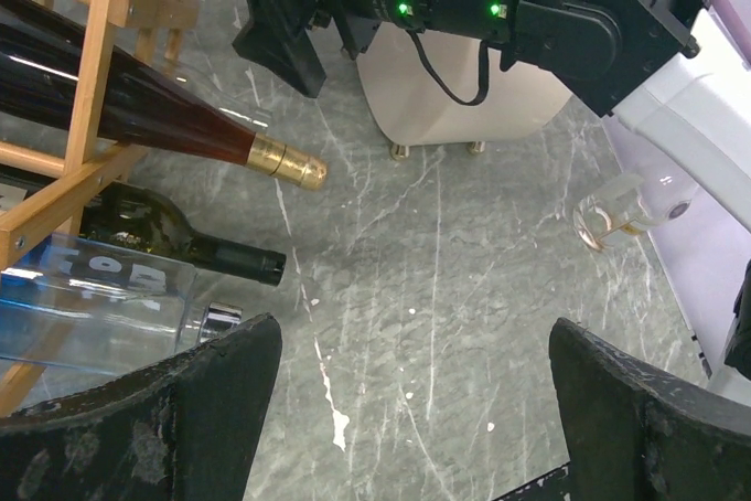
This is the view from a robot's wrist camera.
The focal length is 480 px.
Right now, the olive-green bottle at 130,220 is 30.3cm from the gripper tips.
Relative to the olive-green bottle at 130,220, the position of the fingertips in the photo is lower.
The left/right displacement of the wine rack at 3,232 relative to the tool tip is 17.7cm left.
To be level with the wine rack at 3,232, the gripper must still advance 5.6cm.
